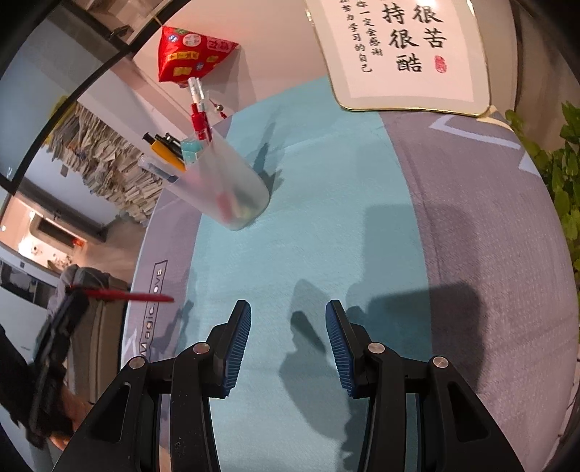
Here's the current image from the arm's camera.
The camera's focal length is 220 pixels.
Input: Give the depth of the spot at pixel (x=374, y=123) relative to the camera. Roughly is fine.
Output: ~21 cm
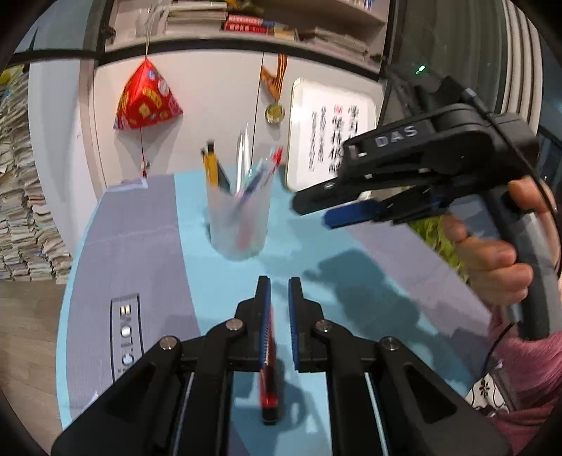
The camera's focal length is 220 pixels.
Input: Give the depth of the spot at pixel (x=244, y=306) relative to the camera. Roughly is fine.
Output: ~9 cm
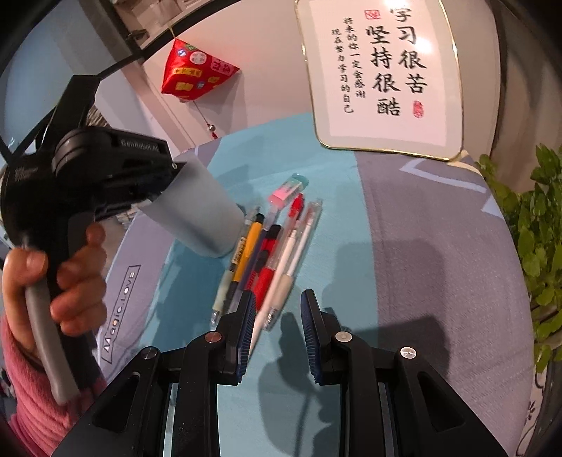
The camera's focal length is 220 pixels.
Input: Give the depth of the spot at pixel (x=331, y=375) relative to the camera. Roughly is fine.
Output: ~7 cm
